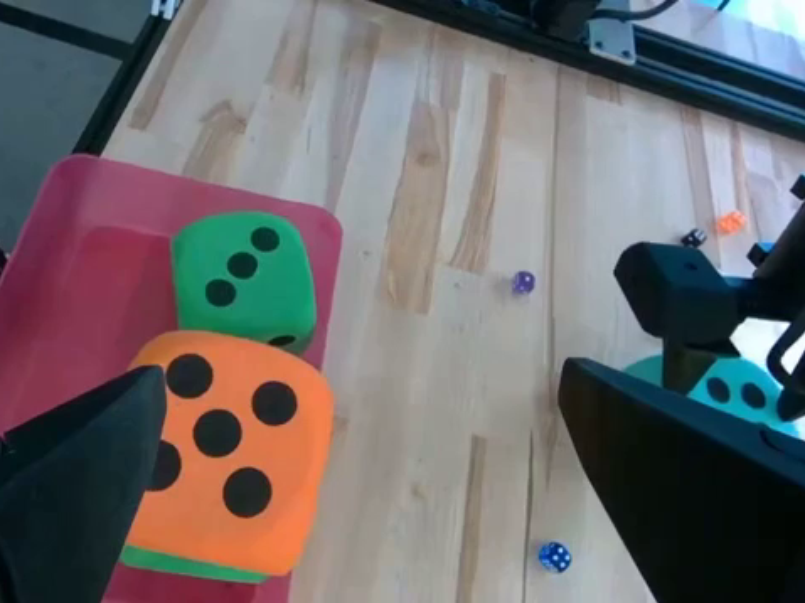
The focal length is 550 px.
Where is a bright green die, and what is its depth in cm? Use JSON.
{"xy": [243, 270], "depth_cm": 31.1}
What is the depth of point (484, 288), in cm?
43.4
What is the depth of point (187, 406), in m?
0.197
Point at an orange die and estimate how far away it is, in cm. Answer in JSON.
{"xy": [228, 506], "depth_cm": 18.7}
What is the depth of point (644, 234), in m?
0.488
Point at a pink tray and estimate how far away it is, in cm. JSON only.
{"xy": [81, 305], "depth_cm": 36.8}
